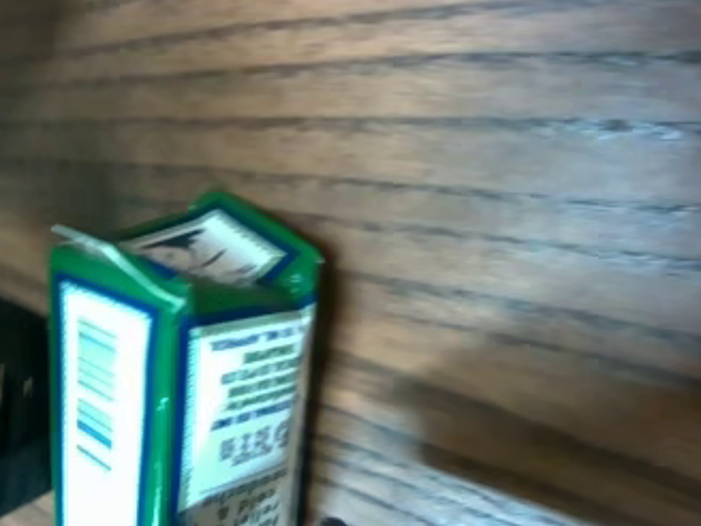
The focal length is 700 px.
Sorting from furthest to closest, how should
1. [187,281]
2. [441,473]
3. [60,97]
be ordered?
1. [60,97]
2. [441,473]
3. [187,281]

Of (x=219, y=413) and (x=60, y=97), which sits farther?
(x=60, y=97)

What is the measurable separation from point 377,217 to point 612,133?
0.105 ft

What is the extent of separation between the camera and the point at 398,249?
0.102 metres

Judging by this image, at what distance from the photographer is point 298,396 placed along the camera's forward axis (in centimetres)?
10.4

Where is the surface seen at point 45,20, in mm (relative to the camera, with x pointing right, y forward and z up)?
(-57, 126, 46)

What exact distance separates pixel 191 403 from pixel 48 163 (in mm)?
72

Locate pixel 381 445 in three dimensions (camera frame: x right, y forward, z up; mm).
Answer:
(5, 110, -29)

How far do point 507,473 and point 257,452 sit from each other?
0.118 feet

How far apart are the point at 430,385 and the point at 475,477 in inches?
0.59

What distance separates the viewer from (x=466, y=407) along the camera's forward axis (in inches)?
4.02

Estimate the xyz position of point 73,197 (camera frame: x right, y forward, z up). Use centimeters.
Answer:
(-5.5, 13.2, 1.3)

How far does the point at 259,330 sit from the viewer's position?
0.302 feet

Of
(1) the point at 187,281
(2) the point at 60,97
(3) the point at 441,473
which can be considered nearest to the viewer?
(1) the point at 187,281

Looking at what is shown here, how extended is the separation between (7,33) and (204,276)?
3.08 inches

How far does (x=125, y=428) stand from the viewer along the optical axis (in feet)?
0.293

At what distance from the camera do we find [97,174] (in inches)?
5.01

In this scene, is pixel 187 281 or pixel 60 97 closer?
pixel 187 281

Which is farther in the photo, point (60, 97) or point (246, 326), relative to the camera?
point (60, 97)

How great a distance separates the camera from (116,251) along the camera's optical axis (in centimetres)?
8.7

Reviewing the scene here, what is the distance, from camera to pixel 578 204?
9.0 centimetres

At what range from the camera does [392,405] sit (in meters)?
0.108

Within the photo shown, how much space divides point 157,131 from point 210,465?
0.059 m
